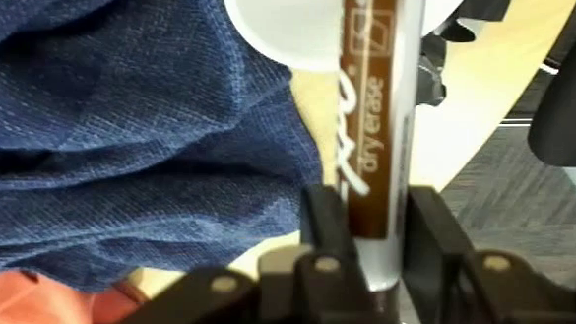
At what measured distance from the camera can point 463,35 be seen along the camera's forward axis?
438 mm

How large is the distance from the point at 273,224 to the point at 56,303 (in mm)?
171

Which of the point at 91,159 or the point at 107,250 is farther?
the point at 107,250

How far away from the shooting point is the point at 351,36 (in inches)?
5.89

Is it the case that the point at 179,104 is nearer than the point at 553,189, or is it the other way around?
the point at 179,104

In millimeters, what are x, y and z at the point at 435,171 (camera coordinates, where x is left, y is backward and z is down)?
(-123, -620, 8)

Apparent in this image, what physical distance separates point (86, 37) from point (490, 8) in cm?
22.1

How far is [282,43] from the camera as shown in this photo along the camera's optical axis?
13.61 inches

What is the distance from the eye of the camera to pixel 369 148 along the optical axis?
0.154m

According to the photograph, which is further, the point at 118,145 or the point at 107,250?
the point at 107,250

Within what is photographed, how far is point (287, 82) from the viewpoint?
454mm

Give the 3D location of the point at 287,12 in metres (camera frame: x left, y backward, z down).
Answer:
(0.001, -0.347, -0.072)

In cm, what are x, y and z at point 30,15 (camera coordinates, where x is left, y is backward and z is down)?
(11.0, -30.1, -6.3)

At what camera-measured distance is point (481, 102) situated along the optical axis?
562 mm

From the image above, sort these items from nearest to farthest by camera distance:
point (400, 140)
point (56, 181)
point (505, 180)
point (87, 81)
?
point (400, 140), point (87, 81), point (56, 181), point (505, 180)

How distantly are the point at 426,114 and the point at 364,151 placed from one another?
41.2 centimetres

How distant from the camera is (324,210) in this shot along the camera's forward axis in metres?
0.154

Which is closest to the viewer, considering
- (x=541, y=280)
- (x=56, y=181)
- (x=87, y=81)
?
(x=541, y=280)

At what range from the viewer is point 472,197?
2.381 m

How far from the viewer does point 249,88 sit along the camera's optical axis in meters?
0.409

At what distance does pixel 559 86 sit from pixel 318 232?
105.2cm

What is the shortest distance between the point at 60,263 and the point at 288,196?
0.555 feet

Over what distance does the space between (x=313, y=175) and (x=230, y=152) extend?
0.077 m
